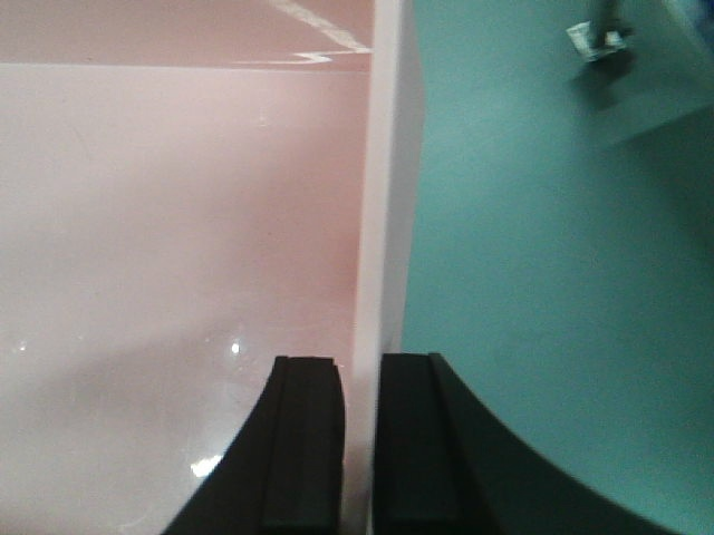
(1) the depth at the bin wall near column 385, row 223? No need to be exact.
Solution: about 5 in
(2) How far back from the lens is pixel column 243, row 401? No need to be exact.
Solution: about 8 in
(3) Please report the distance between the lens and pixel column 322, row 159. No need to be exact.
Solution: about 8 in
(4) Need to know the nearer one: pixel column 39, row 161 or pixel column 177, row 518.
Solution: pixel column 177, row 518
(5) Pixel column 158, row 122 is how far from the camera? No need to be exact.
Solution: about 8 in
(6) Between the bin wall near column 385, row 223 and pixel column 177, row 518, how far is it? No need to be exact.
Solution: about 3 in
